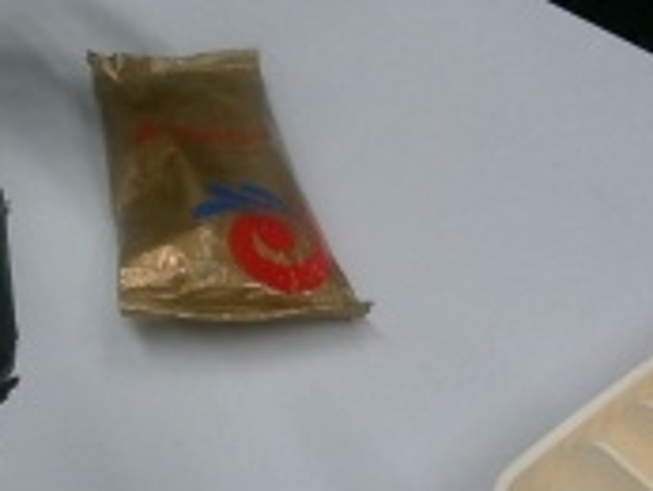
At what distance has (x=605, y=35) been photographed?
0.584 meters

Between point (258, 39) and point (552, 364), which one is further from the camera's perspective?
point (258, 39)

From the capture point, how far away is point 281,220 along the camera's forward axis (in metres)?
0.330

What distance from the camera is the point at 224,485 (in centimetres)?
26.5

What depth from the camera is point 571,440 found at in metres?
0.238

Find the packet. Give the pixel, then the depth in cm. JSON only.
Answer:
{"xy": [220, 190], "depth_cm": 33.2}

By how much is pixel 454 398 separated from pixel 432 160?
15.5cm

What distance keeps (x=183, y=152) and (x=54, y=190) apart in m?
0.063

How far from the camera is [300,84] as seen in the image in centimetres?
46.4

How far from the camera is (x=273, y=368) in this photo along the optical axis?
0.305m

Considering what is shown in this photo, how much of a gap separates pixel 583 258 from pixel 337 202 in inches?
4.50

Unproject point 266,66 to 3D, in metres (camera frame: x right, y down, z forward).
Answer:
(-0.036, -0.106, 0.476)

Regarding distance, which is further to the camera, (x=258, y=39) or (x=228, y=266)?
(x=258, y=39)

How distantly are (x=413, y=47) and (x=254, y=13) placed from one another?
0.343ft

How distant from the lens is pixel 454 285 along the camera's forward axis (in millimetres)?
356

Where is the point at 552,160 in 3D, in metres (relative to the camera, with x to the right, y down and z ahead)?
(0.119, -0.046, 0.445)

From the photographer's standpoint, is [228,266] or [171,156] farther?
[171,156]

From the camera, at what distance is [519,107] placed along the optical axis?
1.583ft
